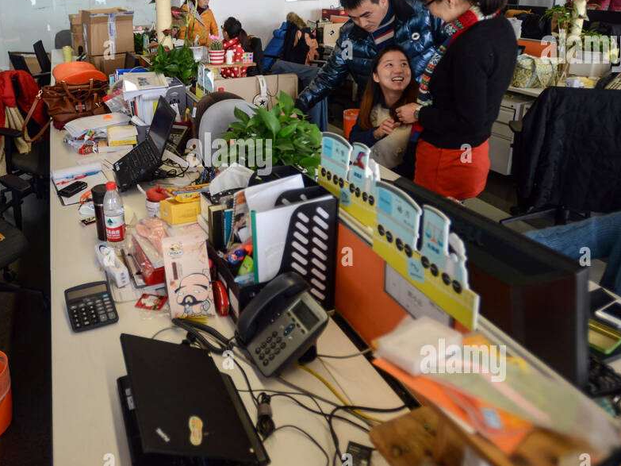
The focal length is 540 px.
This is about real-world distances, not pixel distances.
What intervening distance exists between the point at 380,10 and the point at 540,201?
5.23 feet

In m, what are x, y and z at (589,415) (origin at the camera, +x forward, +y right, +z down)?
(0.81, 0.37, 0.24)

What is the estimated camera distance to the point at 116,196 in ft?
6.48

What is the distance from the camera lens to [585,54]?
16.5ft

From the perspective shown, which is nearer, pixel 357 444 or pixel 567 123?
pixel 357 444

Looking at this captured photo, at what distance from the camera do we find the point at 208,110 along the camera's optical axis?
8.02 ft

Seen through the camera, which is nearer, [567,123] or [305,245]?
[305,245]

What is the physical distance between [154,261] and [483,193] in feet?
12.0

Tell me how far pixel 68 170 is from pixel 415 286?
7.02 ft

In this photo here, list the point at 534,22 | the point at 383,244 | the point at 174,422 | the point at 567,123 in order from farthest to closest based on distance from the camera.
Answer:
the point at 534,22 > the point at 567,123 > the point at 383,244 > the point at 174,422

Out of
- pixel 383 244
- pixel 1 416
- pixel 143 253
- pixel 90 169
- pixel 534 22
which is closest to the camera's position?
pixel 383 244

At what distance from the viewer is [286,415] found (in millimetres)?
1313

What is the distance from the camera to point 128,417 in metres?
1.25

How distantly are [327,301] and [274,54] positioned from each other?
6621 mm

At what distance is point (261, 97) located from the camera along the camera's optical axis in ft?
9.86

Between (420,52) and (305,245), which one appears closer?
(305,245)

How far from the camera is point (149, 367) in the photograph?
4.04 ft

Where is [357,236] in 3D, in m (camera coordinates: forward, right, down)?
(1.50, 0.12, 0.01)

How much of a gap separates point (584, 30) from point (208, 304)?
20.5 feet

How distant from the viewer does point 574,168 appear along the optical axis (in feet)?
11.4

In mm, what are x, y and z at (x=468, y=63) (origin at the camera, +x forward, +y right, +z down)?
(2128, 591, -650)

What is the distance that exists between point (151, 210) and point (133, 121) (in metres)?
1.35

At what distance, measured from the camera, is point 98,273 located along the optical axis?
1843 mm
